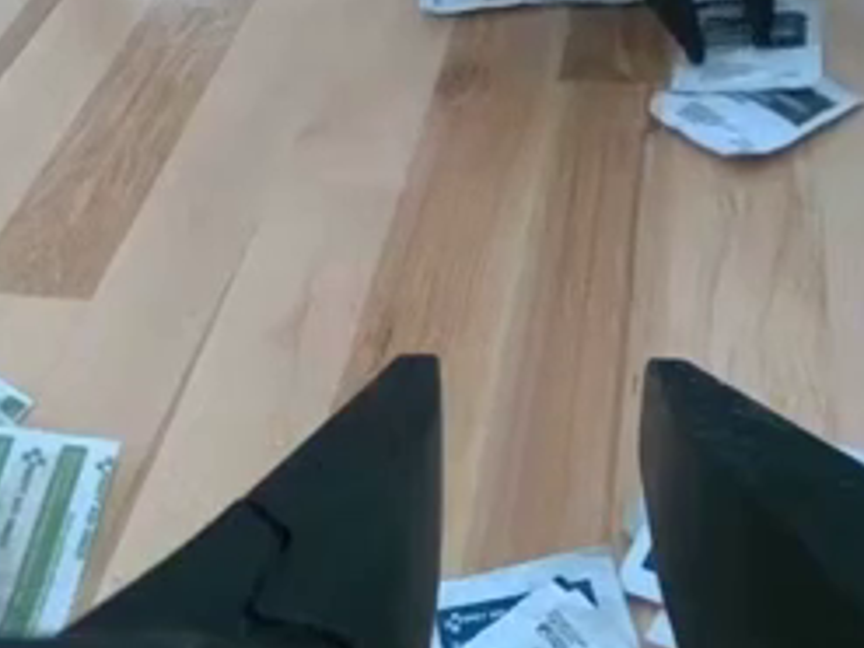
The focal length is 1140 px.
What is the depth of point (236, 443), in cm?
30.2
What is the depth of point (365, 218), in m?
0.362
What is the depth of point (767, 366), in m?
0.298
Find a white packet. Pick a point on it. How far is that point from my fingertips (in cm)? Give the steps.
Where the fingertips would meet: pixel (545, 397), depth: about 10.9 cm
White packet: pixel (732, 127), depth: about 36.8 cm
Forward = object depth - fingertip depth = 36.8 - 10.9 = 25.9 cm
Right of the fingertips: about 8.6 cm
Down from the fingertips: about -4.3 cm
Straight-line distance = sqrt(forward^2 + right^2 + down^2) = sqrt(25.9^2 + 8.6^2 + (-4.3)^2) = 27.6 cm
